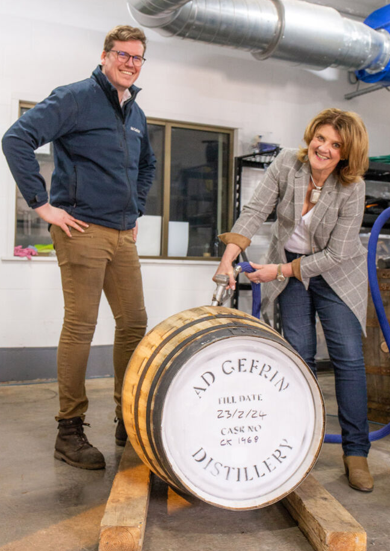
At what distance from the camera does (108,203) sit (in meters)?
2.17

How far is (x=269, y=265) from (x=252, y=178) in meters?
3.09

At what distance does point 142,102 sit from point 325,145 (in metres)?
2.88

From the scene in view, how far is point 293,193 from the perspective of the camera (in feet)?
7.13

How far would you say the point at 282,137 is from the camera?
5162mm

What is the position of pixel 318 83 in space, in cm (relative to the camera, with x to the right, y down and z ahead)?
(123, -192, 532)

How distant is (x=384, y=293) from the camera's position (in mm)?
3116

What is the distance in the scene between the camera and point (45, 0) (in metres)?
4.16

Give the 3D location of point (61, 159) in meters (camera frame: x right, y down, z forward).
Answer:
(-0.54, -0.47, 2.17)

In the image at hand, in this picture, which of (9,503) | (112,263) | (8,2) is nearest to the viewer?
(9,503)

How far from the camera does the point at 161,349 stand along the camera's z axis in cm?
163

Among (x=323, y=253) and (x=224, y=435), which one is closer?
(x=224, y=435)

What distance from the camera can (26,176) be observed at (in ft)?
6.64

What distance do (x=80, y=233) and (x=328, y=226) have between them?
3.27 ft

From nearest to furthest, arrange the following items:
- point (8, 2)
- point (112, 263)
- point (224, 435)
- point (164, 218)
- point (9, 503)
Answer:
point (224, 435) → point (9, 503) → point (112, 263) → point (8, 2) → point (164, 218)

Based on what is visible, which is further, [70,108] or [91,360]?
[91,360]

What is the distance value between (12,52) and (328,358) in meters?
3.65

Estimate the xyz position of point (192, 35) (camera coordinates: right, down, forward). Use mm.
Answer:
(-16, -1804, 3996)

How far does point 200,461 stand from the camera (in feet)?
4.98

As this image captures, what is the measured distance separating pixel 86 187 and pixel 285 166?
821mm

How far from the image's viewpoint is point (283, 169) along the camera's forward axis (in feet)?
7.23

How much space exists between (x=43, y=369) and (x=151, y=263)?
1249mm

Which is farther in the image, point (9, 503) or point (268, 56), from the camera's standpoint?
point (268, 56)
